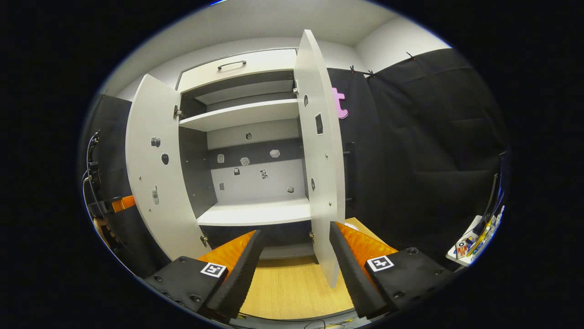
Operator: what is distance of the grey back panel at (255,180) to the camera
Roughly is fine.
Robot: 77 cm
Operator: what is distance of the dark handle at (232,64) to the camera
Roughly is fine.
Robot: 40 cm
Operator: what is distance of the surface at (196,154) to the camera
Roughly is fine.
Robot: 59 cm
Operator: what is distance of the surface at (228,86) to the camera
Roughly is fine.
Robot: 48 cm
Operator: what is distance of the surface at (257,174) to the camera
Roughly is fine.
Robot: 77 cm
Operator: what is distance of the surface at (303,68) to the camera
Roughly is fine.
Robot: 29 cm
